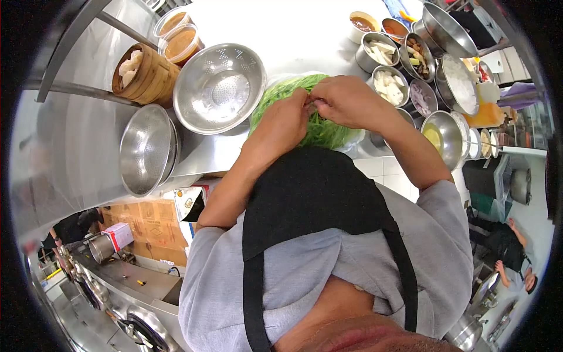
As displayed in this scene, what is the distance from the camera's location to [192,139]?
0.470m

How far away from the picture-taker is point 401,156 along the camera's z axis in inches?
10.08

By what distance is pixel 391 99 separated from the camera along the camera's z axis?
1.266ft

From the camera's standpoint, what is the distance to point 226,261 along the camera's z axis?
0.650ft

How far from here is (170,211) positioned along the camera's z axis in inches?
56.32

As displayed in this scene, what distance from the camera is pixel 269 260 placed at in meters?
0.183

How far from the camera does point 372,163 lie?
1.386 m

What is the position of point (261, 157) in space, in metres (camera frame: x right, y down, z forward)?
(-0.034, -0.029, 0.257)

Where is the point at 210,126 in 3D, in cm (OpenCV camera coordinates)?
(-20.2, -13.8, 44.1)

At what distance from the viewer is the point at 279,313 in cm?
13.0

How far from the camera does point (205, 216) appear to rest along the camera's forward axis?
0.317 m
